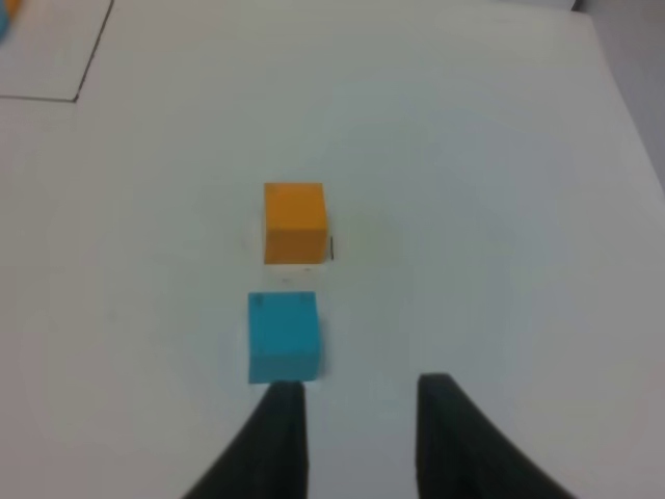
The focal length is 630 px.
distance from the orange cube at (294, 221) to the spot at pixel (347, 195) (centimeters):
9.1
distance from camera to the orange cube at (294, 221) (centimeters):
41.0
the spot at pixel (588, 124) distance from the blue cube at (283, 336) (centimeters):
37.9
the blue cube at (283, 336) camera depth (centimeters):
36.3
